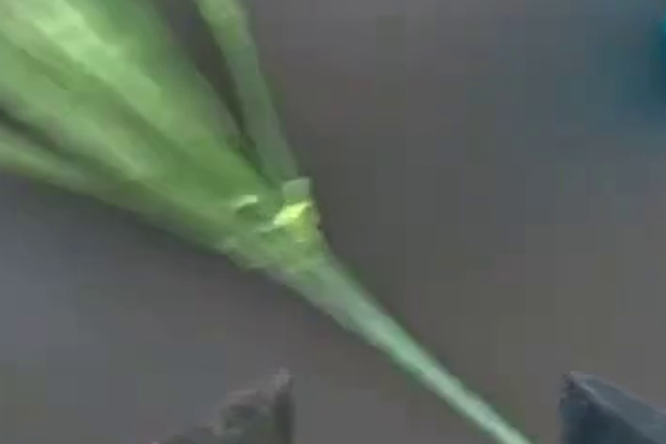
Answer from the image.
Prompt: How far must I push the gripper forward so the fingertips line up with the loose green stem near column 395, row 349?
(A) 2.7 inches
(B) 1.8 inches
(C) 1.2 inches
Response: A

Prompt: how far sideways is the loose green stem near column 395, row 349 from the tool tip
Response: Left by 0.2 inches.

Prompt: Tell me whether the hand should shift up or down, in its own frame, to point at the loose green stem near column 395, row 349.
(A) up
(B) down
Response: B

